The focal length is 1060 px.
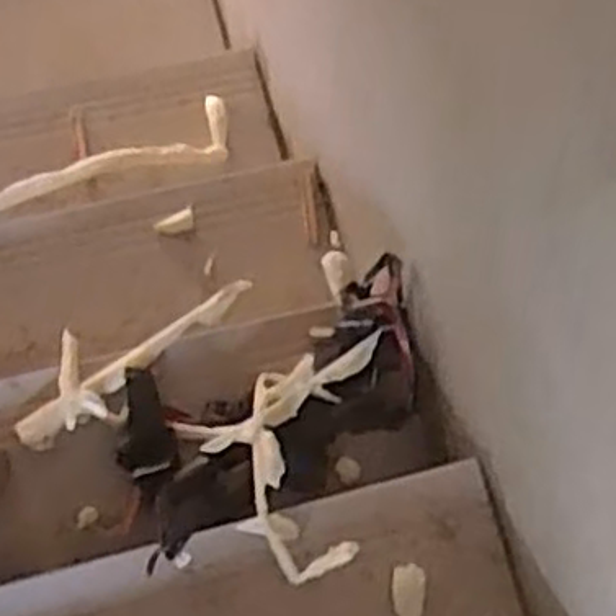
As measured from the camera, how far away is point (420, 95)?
73.38 inches

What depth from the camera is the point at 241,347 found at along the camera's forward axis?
1.548 m

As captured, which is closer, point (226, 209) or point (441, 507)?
point (441, 507)

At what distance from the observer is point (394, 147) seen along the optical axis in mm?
1954

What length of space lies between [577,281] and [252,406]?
0.471m

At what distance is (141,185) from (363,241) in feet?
1.232

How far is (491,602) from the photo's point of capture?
1375 millimetres

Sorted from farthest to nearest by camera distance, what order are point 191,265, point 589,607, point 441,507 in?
point 191,265 → point 441,507 → point 589,607

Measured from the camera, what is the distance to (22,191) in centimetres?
166.6

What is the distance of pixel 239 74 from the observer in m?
1.908

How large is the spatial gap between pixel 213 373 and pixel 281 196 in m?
0.353

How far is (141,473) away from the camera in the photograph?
4.728ft

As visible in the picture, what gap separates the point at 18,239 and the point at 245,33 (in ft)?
2.178

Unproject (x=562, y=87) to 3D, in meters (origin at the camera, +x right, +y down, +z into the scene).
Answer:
(0.389, -0.340, 1.700)

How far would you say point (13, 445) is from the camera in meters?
1.413

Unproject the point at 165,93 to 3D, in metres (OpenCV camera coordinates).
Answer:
(-0.251, -0.377, 1.862)

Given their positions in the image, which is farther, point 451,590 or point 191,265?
point 191,265

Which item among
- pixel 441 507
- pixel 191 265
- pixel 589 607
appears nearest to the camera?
pixel 589 607

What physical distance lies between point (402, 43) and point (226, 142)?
34.0 cm

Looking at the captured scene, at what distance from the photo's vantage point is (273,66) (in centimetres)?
201.0

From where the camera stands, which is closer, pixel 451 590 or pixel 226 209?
pixel 451 590

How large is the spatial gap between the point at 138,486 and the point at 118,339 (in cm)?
28.1

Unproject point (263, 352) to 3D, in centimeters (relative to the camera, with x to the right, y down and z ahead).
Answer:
(-6.5, 6.4, 154.7)
